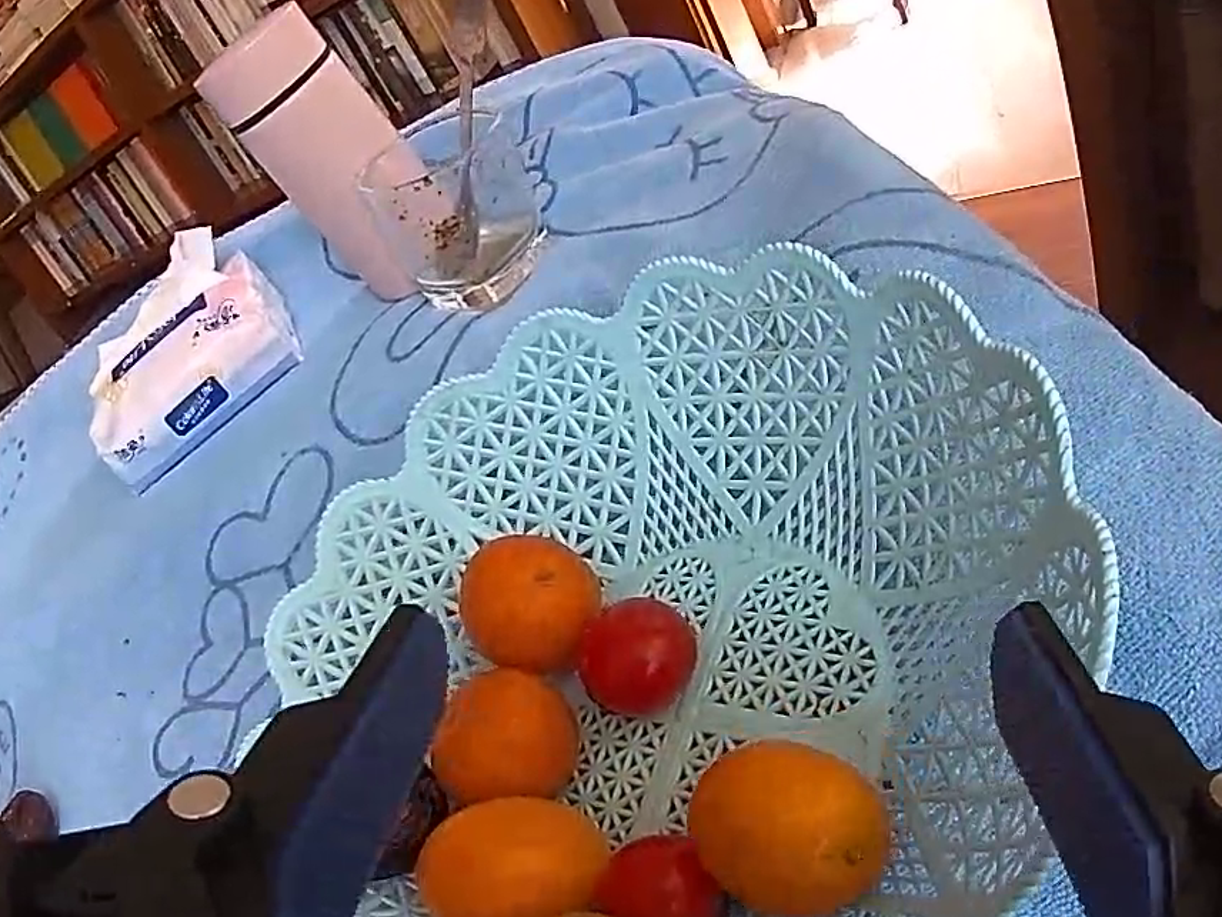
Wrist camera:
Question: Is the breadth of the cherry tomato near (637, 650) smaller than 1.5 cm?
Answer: No.

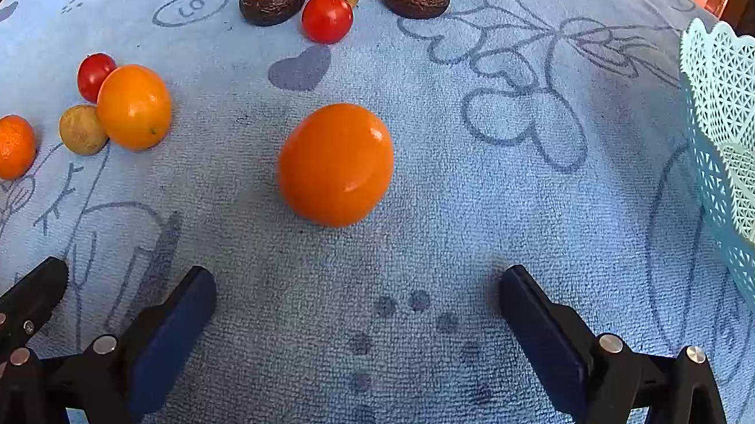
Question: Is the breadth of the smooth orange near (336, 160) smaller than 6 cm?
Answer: Yes.

